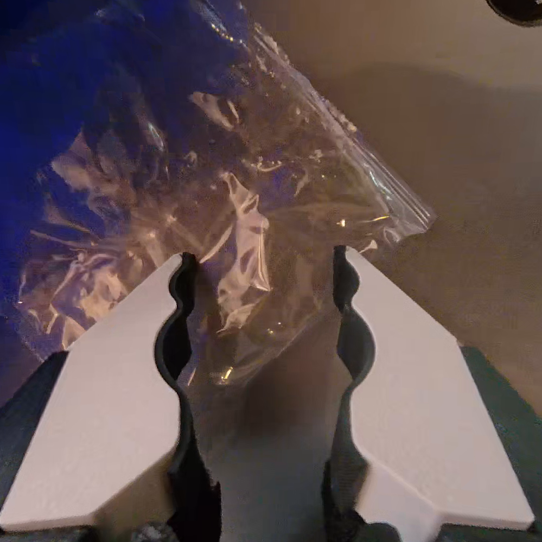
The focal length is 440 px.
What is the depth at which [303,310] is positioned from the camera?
0.152m

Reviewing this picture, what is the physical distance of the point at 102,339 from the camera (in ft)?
0.312

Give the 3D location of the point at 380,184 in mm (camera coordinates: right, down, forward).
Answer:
(40, -31, 164)

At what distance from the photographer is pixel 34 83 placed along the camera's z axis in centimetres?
16.4

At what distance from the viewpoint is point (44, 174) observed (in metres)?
0.157

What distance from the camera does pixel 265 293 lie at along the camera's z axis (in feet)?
0.500

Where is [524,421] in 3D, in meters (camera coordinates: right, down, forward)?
(0.045, 0.027, 0.075)

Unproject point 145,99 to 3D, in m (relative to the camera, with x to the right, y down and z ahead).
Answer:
(-0.046, -0.062, 0.166)

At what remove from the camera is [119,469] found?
2.62 inches

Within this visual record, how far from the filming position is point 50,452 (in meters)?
0.069

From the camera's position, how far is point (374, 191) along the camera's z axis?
0.535 feet

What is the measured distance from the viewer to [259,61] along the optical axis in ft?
0.566
